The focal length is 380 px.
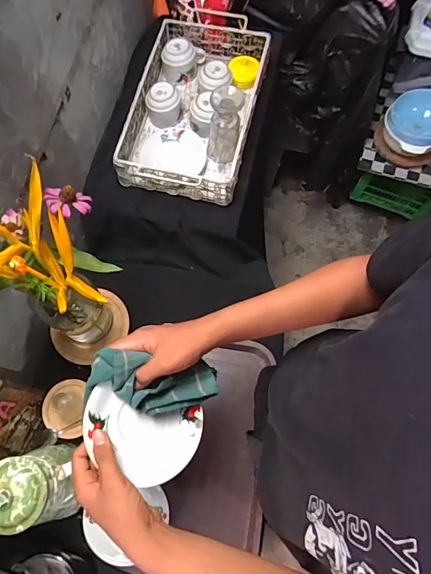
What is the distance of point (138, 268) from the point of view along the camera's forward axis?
79.1cm

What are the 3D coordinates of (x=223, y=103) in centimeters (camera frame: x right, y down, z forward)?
(1.0, -34.4, 73.4)

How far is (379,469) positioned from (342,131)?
1117mm

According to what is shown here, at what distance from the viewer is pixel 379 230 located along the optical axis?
58.06 inches

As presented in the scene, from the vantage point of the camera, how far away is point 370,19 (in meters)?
0.92

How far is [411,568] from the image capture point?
21.1 centimetres

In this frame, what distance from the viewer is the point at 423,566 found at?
20.6 cm

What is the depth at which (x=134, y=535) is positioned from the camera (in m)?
0.36

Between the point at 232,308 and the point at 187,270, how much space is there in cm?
40.2

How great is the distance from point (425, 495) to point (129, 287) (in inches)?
25.17

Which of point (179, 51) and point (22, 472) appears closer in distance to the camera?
point (22, 472)

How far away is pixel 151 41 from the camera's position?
1024 mm

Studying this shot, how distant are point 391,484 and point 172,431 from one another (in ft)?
0.93

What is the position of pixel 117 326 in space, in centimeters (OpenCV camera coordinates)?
(-19.9, 8.1, 73.2)

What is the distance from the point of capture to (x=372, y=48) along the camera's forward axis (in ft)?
3.09

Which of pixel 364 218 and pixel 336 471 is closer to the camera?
pixel 336 471

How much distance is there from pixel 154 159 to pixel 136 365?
0.58 meters

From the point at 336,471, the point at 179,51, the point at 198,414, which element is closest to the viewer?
the point at 336,471

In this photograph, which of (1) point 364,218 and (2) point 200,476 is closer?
(2) point 200,476

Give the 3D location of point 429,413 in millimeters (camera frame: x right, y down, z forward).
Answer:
(127, 77, 235)

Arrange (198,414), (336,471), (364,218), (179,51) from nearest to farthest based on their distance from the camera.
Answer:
(336,471)
(198,414)
(179,51)
(364,218)

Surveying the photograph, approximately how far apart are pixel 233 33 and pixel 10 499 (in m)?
0.98

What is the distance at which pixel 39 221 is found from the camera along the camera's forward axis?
1.547 feet
